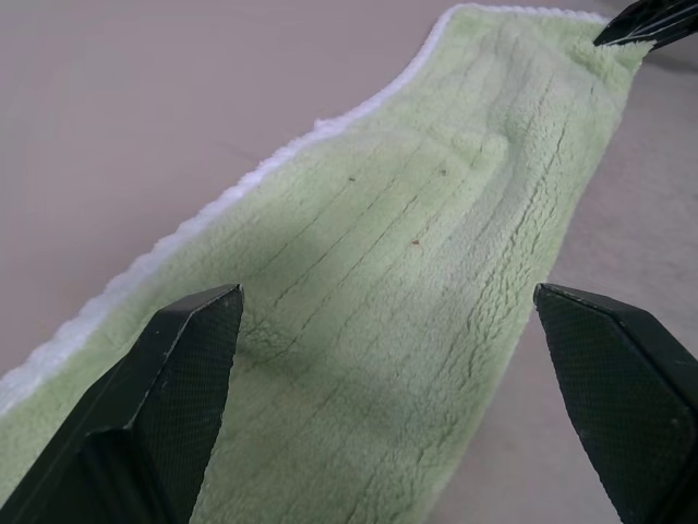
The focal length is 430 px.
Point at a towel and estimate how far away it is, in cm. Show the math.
Position in the image: (388, 245)
Opposite edges: (248, 175), (465, 447)
Span in the image = √((465 − 248)² + (447 − 175)²) = 348 px
Physical span ≈ 12.3 cm
Distance from the camera = focal length × physical span ÷ span in the image = 430 × 12.3 ÷ 348 = 15.2 cm
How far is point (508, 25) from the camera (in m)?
0.250
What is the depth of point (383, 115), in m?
0.202
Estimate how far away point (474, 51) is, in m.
0.238
